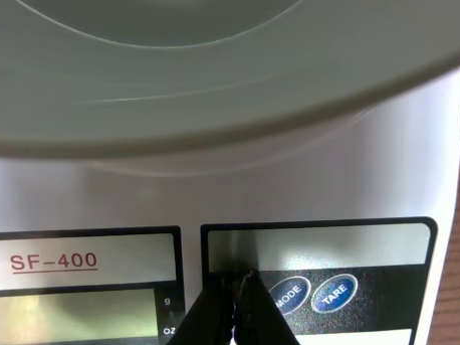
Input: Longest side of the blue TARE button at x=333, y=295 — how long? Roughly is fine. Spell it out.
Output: Sixteen millimetres.
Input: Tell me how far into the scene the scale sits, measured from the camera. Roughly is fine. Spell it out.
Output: Eighty-three millimetres.
